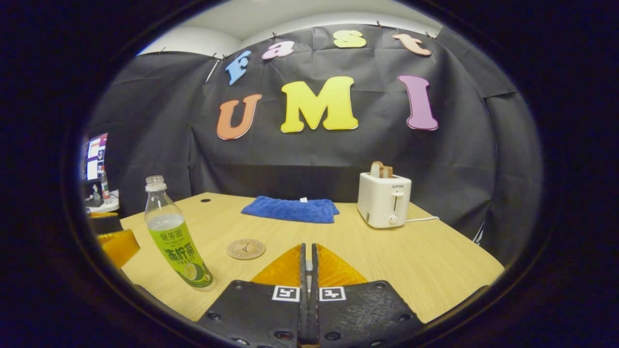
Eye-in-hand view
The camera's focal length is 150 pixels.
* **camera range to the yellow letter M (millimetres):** 607
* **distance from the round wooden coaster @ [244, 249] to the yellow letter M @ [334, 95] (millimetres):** 739
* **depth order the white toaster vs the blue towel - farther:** blue towel
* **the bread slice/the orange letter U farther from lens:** orange letter U
